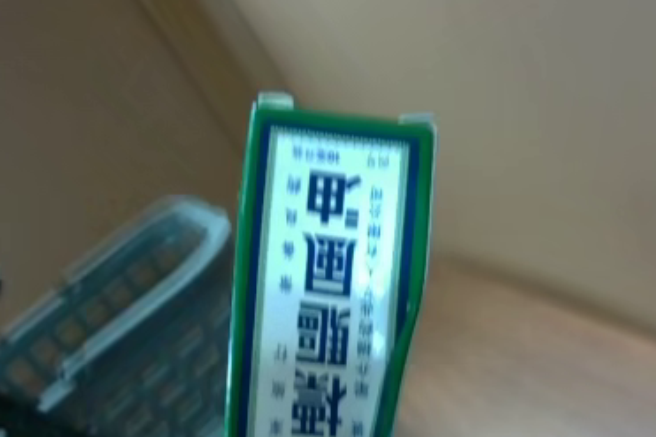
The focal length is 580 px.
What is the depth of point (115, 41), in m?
0.76
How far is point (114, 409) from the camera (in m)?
0.44
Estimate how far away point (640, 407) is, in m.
0.45
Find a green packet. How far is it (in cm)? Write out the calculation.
Position in the image: (338, 170)
Endpoints: (231, 346), (405, 358)
Size in pixels = √((405 - 231)² + (358 - 346)²) = 174 px
Real size ≈ 2.5 cm
Distance = focal length · real size / size in pixels = 580 · 2.5 / 174 = 8.3 cm
